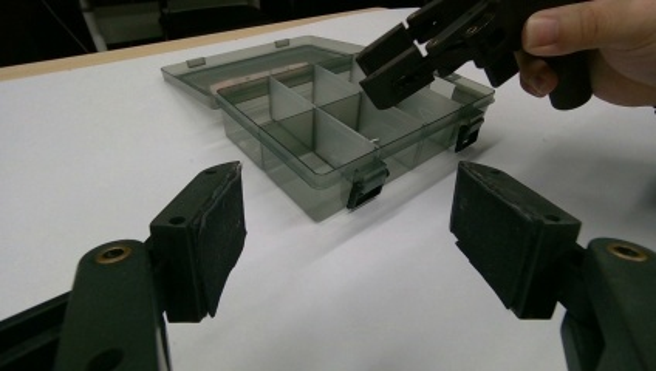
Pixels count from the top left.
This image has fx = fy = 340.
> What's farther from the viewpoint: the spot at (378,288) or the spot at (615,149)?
As for the spot at (378,288) and the spot at (615,149), the farther away is the spot at (615,149).
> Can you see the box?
Yes.
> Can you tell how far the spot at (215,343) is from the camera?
The distance between the lens and the spot at (215,343) is 6.2 inches.
